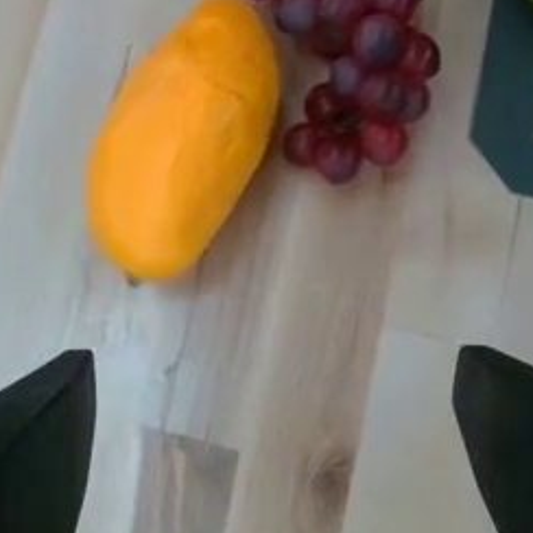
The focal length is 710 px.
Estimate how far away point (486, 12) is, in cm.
29.7
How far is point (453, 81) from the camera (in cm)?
29.3
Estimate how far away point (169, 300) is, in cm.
29.3
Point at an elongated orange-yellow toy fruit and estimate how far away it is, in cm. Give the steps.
Location: (184, 136)
Opposite edges: (111, 261), (257, 12)
Span in the image = √((257 - 111)² + (261 - 12)²) = 289 px
Actual span ≈ 11.1 cm
Depth = focal length × actual span / span in the image = 710 × 11.1 / 289 = 27.3 cm
